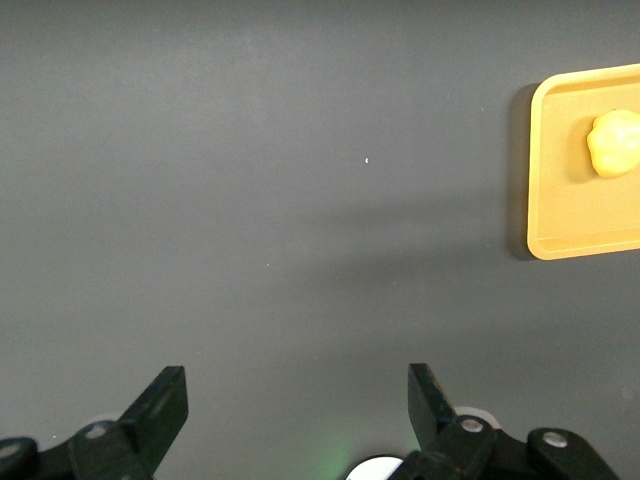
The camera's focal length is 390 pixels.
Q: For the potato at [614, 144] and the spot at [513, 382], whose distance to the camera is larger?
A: The spot at [513, 382]
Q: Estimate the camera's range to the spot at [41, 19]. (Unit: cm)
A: 50 cm
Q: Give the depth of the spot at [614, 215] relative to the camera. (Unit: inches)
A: 23 in
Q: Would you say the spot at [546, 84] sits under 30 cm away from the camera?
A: No
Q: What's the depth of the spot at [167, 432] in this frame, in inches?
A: 5 in
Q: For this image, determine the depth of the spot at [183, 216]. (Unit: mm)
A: 581 mm
